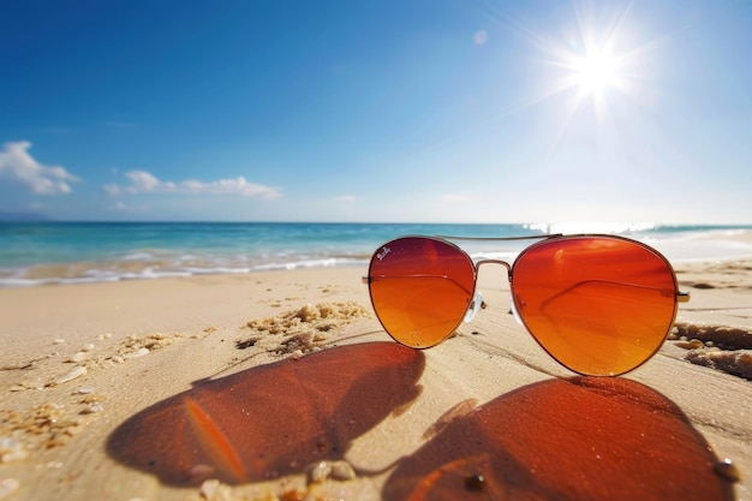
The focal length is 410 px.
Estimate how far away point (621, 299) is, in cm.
17.0
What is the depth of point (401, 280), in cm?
20.6
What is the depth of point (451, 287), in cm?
20.0
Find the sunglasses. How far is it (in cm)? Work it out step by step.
Position in the image: (548, 297)
Edges: (363, 280), (685, 302)
Size in the image = √((685 − 363)² + (302 − 280)²) = 323 px
Actual size ≈ 14.4 cm
Depth = focal length × actual size ÷ size in the image = 410 × 14.4 ÷ 323 = 18.3 cm
